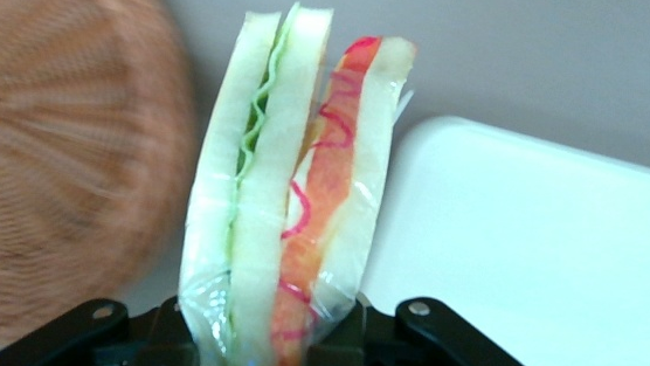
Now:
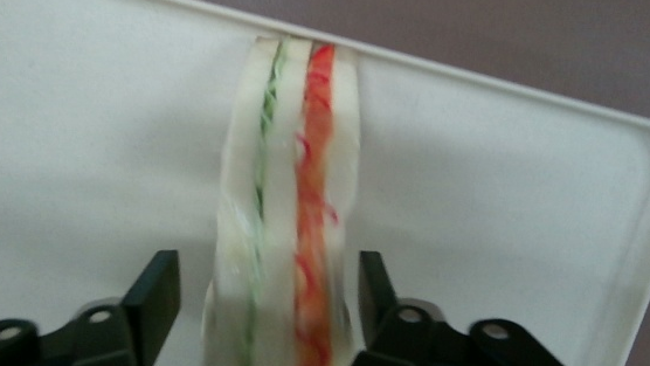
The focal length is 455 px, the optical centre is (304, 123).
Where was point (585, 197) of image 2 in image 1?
out of view
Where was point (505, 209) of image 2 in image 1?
out of view
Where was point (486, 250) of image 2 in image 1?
out of view
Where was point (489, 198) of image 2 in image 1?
out of view
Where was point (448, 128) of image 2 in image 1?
out of view
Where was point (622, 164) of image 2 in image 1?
out of view
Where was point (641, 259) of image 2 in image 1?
out of view
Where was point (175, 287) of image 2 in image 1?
on the gripper
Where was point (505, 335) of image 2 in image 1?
on the gripper
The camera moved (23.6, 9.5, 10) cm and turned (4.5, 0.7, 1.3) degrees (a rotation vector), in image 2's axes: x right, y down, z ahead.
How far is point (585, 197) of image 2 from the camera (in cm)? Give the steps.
In image 1: out of view, so can't triangulate
Estimated depth ≈ 23.7 cm
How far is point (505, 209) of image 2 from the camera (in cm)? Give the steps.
In image 1: out of view, so can't triangulate
Estimated depth ≈ 23.6 cm
